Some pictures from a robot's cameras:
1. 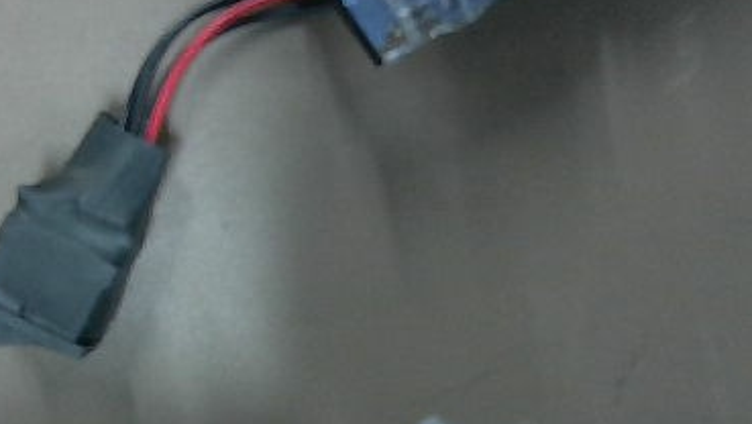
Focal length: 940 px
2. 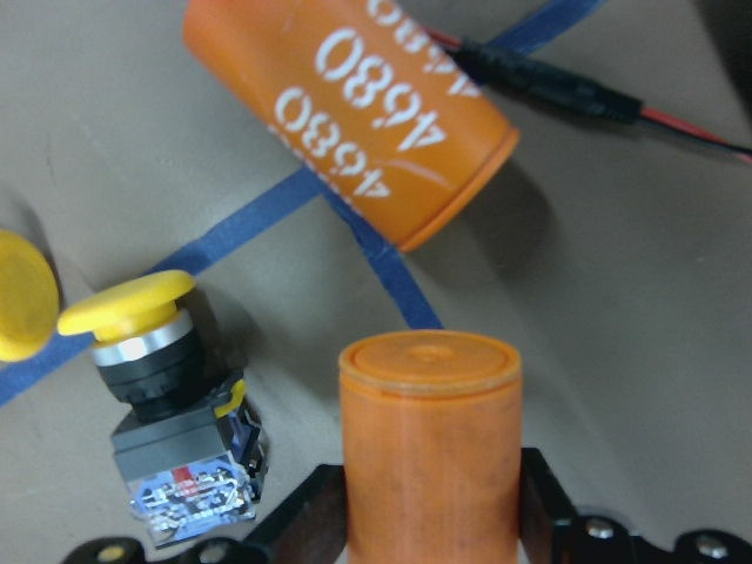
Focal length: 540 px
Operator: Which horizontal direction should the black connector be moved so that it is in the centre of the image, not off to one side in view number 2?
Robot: left
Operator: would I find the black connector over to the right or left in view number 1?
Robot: left
